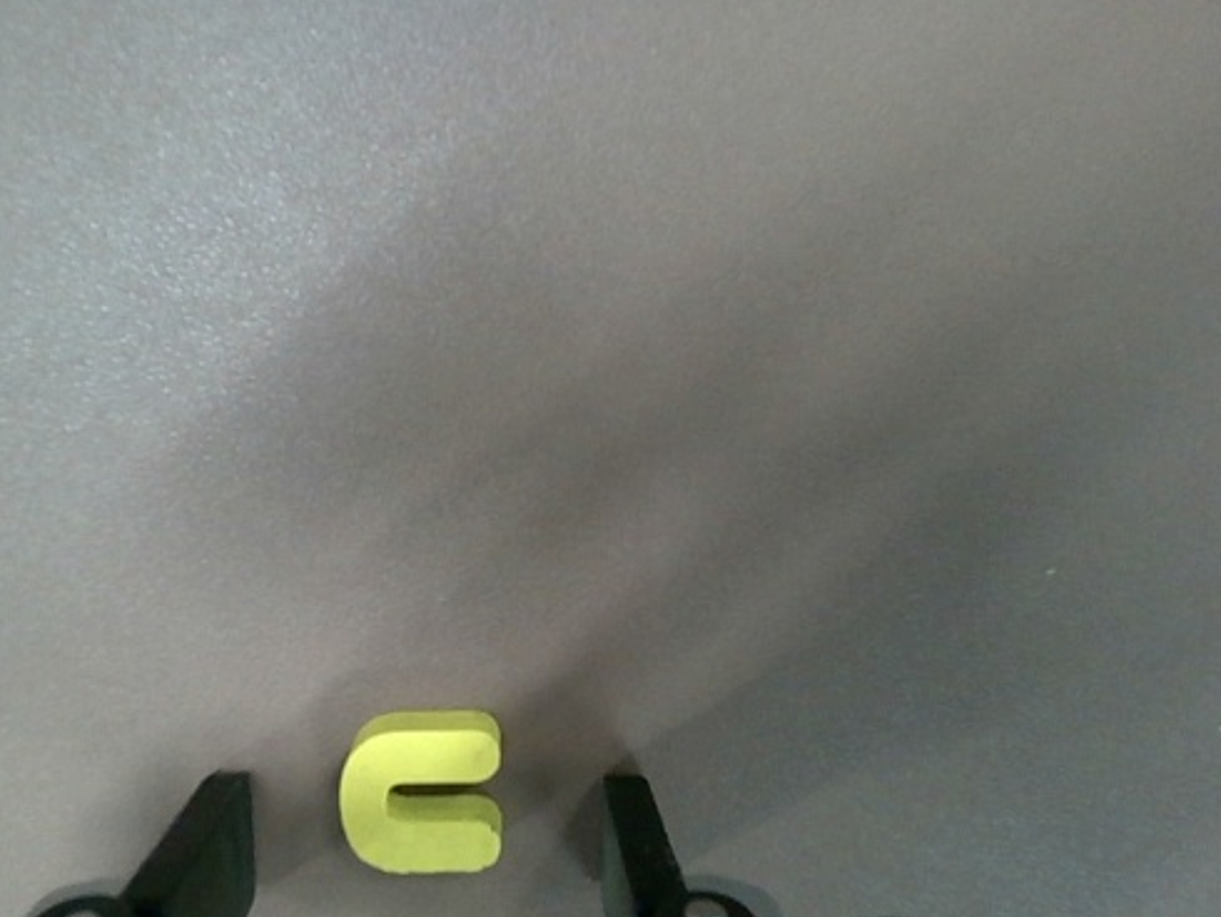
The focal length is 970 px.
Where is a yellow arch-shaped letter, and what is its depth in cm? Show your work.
Position in the image: (404, 831)
Edges: (421, 711), (421, 873)
Size in pixels = 873 - 711 = 162 px
True size ≈ 2.5 cm
Distance from the camera = focal length * true size / size in pixels = 970 * 2.5 / 162 = 15.0 cm
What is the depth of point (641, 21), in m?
0.134
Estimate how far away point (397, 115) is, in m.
0.136
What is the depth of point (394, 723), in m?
0.145
